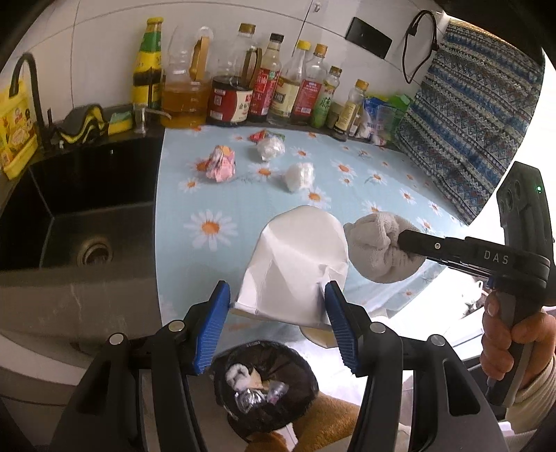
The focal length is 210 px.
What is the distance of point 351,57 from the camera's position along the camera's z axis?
0.46 meters

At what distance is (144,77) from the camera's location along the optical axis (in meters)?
0.30

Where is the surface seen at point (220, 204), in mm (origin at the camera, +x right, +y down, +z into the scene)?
(-84, -40, 296)

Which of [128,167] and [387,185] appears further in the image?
[387,185]

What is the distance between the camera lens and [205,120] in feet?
1.47

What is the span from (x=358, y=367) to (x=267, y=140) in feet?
1.25

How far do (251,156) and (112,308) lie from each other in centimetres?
34.6

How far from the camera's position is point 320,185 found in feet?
1.29

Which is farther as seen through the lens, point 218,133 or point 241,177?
point 218,133

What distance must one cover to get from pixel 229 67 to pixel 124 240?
46.9cm

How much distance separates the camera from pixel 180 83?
328 mm

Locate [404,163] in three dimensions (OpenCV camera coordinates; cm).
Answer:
(46.3, -25.4, 66.6)

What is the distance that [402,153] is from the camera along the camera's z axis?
751 millimetres

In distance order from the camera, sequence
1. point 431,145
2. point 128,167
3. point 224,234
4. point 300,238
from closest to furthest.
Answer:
1. point 300,238
2. point 224,234
3. point 128,167
4. point 431,145

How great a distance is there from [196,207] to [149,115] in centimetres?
29.7

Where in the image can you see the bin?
[266,379]

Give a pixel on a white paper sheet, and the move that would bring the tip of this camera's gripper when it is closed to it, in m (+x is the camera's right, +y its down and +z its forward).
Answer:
(298, 257), offset (0.013, -0.019, 0.005)

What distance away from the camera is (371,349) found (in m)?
0.07

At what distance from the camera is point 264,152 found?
0.36m
